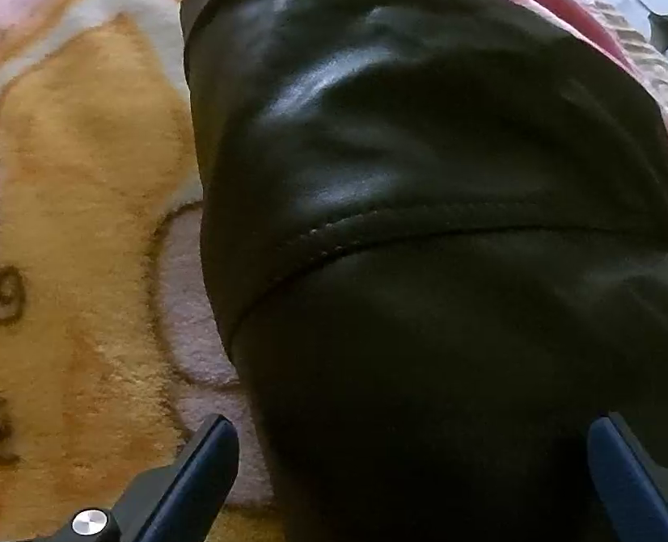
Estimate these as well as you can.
Given pixel (560, 297) and pixel (469, 132), return the one closer to the camera. Answer in JSON. -> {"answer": "pixel (560, 297)"}
Which one is more distant from the lens: pixel (81, 313) or pixel (458, 159)? Answer in JSON. -> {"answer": "pixel (81, 313)"}
I want to know how far pixel (469, 128) is from the camera. [metres] Answer in JSON. -> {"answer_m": 0.139}
Would you say pixel (52, 381) is behind pixel (271, 330), depth-wise, from the camera's view? Answer in JSON. -> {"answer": true}
